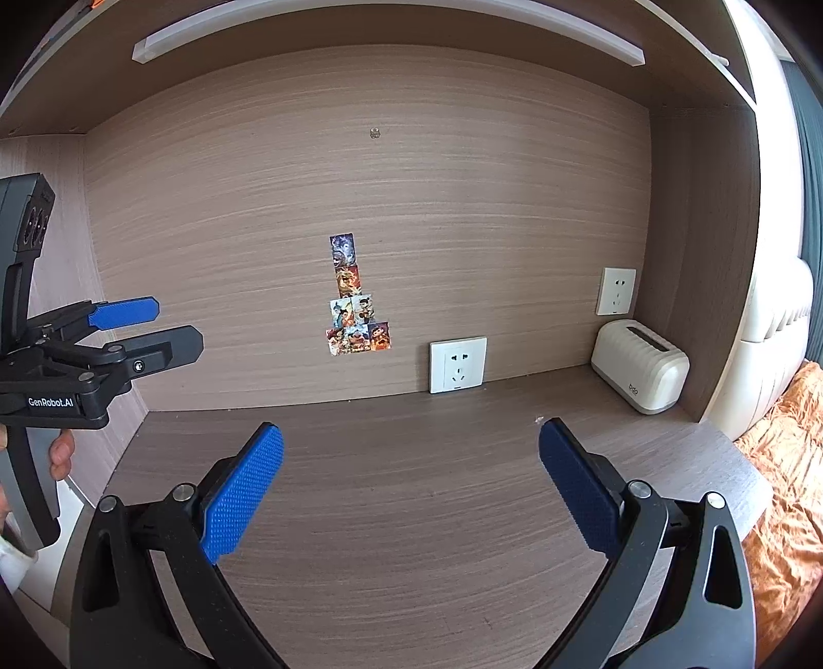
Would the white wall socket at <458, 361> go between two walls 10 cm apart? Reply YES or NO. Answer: YES
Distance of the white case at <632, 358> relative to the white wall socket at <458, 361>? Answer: 27.8 cm
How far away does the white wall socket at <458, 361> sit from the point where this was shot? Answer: 45.4 cm
